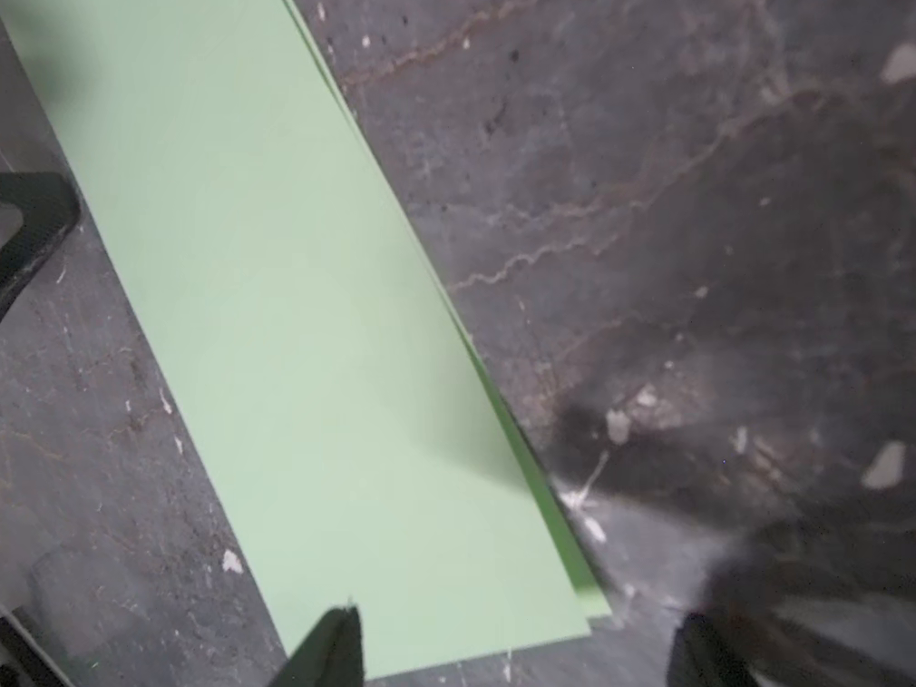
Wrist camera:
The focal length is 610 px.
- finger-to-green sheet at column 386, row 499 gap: 2.1 in
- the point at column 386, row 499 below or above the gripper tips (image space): above
